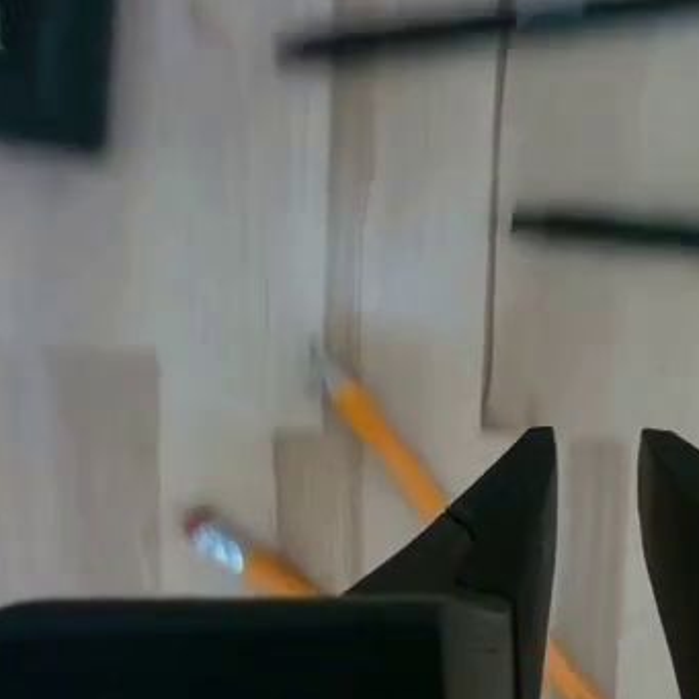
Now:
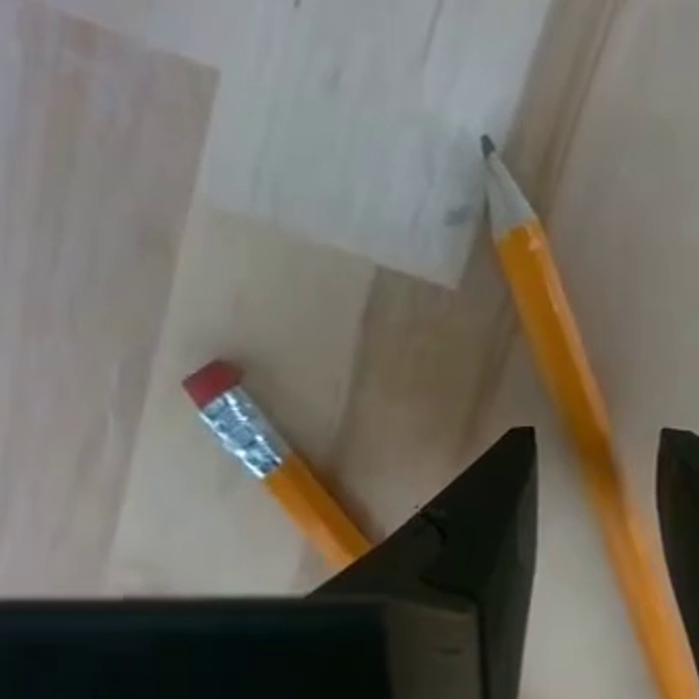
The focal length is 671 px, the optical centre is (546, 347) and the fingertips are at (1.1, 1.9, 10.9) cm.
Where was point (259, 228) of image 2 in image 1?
[202, 425]
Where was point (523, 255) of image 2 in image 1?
[352, 401]
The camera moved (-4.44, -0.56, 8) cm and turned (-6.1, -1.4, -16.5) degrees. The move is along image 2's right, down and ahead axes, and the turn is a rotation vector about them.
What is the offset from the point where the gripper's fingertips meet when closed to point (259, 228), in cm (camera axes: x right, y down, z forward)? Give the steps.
In image 1: (202, 425)
Lens distortion: small, but there's too little parallax to triangulate reliably
Depth ≈ 10.5 cm
Right of the camera = (x − centre x) × depth / focal length = (259 − 546) × 10.5 / 671 = -4.5 cm
Down from the camera = (y − centre y) × depth / focal length = (228 − 347) × 10.5 / 671 = -1.9 cm
Offset = (right, down, depth) − fingertips = (-4.5, -1.9, 10.5) − (1.1, 1.9, 10.9) = (-5.6, -3.8, -0.4) cm
Would closing now pinch that exact spot? no
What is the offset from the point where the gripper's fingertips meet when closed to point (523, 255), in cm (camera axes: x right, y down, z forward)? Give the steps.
In image 1: (352, 401)
Lens distortion: small
Corrected for the turn = (352, 401) rotated by (6.1, 1.4, 16.5) degrees = (372, 276)
Parallax in x = 372 − 523 = -151 px
Pixels from centre = 372 − 546 = -174 px
Depth = (focal length × move right − pixels from centre × move ahead) / parallax = (671 × (-4.44) − (-174) × 8) / (-151) = (-2979.24 − (-1392)) / (-151) = -1587.24 / (-151) = 10.5 cm
Right of the camera = (x − centre x) × depth / focal length = (523 − 546) × 10.5 / 671 = -0.4 cm
Down from the camera = (y − centre y) × depth / focal length = (255 − 347) × 10.5 / 671 = -1.4 cm
Offset = (right, down, depth) − fingertips = (-0.4, -1.4, 10.5) − (1.1, 1.9, 10.9) = (-1.5, -3.3, -0.4) cm
Would closing now pinch that exact spot? no
